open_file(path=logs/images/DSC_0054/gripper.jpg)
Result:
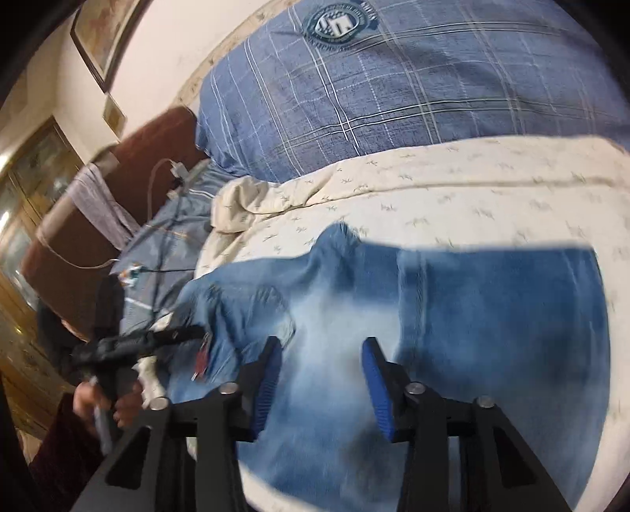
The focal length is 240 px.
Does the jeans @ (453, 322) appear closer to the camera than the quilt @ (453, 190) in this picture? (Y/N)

Y

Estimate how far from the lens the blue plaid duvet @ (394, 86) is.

About 29.5 cm

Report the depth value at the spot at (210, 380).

About 19.3 cm

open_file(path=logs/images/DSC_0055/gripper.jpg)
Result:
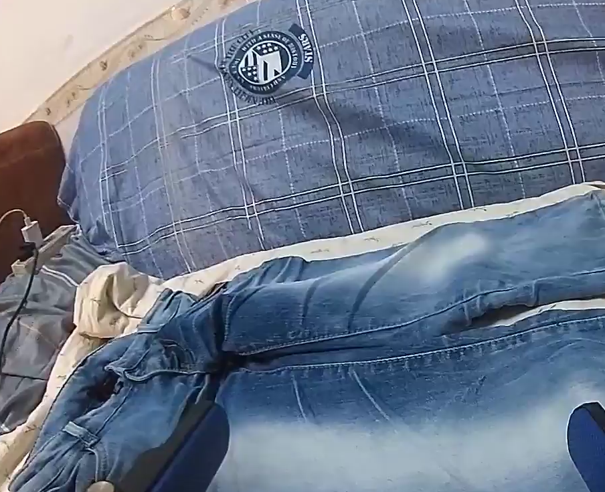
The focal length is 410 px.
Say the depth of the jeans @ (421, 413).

About 23.2 cm

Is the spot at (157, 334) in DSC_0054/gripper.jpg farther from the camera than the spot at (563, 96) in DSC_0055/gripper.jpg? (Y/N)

N

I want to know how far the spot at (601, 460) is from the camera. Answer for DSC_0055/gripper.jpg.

About 6.9 cm

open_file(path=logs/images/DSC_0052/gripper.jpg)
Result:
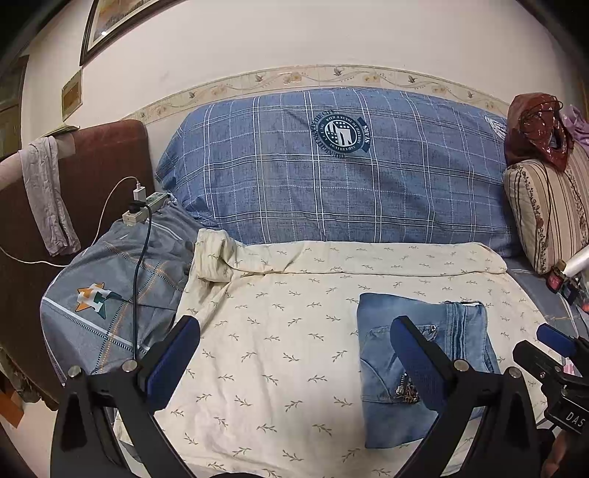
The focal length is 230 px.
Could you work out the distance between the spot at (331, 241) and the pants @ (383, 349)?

About 35.9 cm

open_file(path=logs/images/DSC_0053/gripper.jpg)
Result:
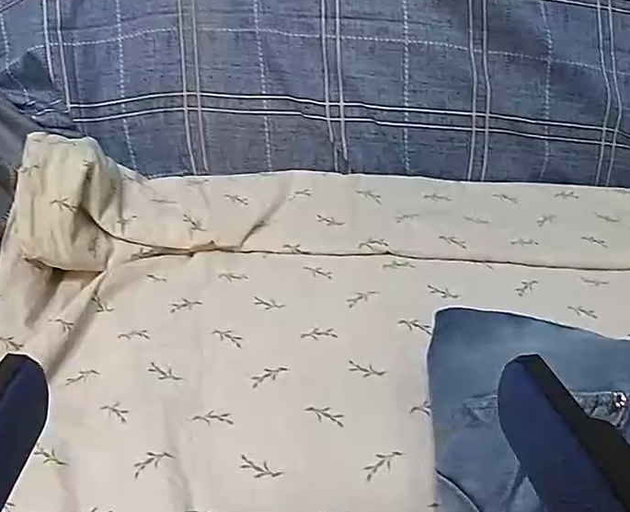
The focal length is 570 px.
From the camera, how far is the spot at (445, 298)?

About 44.8 cm

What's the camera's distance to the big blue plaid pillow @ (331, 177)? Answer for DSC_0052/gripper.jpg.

About 54.7 cm

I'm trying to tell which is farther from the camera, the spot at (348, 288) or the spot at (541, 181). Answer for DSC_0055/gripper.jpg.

The spot at (541, 181)

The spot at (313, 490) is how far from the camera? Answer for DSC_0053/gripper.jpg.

About 31.5 cm

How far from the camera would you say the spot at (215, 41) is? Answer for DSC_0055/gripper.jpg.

About 63.9 cm

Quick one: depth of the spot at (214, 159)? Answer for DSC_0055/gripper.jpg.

About 64.1 cm

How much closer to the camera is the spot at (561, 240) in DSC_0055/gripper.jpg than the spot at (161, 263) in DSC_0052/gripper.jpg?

11.2 cm

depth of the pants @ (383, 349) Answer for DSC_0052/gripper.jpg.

About 25.7 cm

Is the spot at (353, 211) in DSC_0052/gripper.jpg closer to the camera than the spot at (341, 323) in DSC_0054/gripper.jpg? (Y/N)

N

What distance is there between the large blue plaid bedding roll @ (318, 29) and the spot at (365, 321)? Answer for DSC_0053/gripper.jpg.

About 29.6 cm

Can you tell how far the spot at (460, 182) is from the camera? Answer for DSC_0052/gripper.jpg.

About 49.0 cm

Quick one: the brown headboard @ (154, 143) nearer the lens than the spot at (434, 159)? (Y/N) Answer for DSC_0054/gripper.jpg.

N

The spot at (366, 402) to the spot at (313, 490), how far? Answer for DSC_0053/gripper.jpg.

About 7.5 cm

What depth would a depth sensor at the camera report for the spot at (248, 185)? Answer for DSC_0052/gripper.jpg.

About 57.7 cm

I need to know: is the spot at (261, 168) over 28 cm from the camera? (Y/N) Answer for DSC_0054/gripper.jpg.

Y

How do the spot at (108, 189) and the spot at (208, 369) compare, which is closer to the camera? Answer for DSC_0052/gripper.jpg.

The spot at (208, 369)

